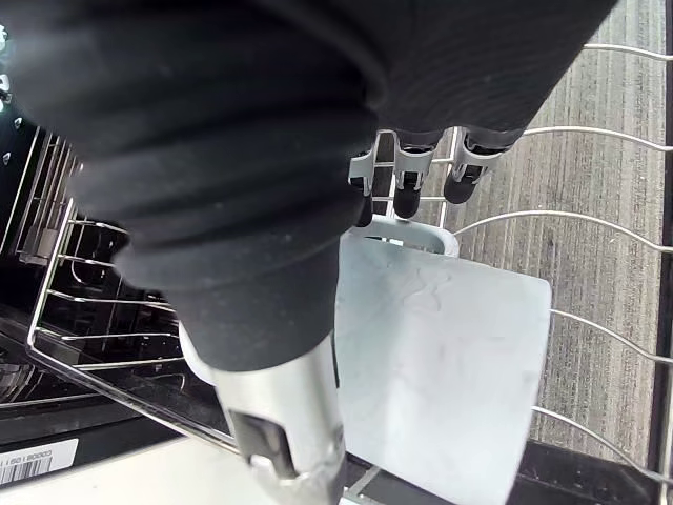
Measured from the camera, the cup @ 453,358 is one hundred five millimetres away.
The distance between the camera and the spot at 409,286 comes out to one hundred fourteen millimetres.
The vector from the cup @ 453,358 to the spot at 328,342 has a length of fifty-six millimetres.
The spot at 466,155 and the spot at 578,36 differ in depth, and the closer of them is the spot at 578,36.
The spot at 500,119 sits seventy-seven millimetres from the camera.
